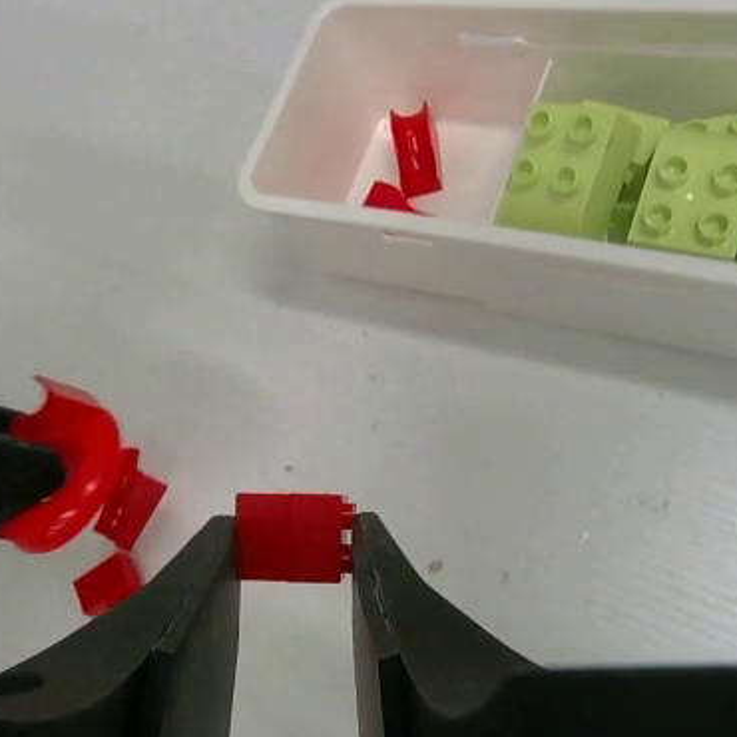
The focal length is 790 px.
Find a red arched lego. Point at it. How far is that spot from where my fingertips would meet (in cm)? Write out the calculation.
Where the fingertips would meet: pixel (297, 532), depth ≈ 14.9 cm
Red arched lego: pixel (291, 534), depth ≈ 13.8 cm
Forward = object depth − fingertip depth = 13.8 − 14.9 = -1.1 cm
Right of the fingertips ≈ -0.1 cm
Down from the fingertips ≈ -0.1 cm
Straight-line distance = √(forward² + right² + down²) = √((-1.1)² + (-0.1)² + (-0.1)²) = 1.1 cm
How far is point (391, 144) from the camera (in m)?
0.341
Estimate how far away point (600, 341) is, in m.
0.284
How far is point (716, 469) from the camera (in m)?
0.256
